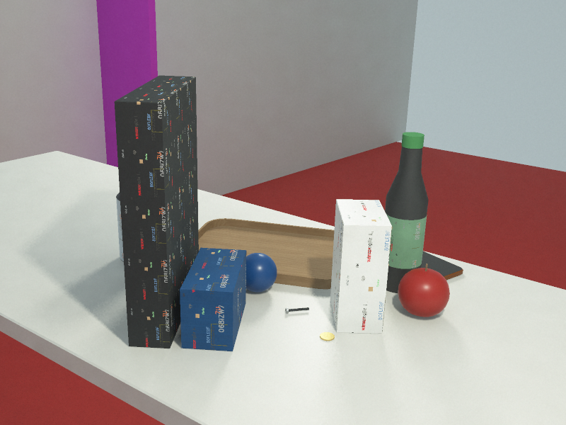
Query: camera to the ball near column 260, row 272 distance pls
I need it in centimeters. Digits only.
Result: 90.8
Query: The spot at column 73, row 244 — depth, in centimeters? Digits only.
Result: 108.5
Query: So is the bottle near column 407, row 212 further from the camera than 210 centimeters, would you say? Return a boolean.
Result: false
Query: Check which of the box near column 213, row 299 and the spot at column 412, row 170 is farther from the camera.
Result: spot at column 412, row 170
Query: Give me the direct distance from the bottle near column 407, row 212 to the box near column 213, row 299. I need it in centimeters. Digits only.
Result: 31.0
